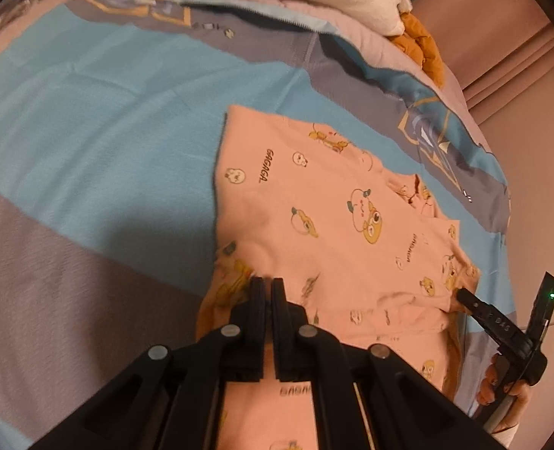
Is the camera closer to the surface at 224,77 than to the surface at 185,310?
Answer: No
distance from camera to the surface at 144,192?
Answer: 128 millimeters
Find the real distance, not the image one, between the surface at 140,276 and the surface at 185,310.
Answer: 33 millimeters
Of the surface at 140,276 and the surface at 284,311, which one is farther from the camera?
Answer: The surface at 140,276
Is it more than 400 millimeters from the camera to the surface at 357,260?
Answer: No
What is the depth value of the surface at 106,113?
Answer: 129 millimeters
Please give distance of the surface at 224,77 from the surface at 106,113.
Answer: 113 millimeters
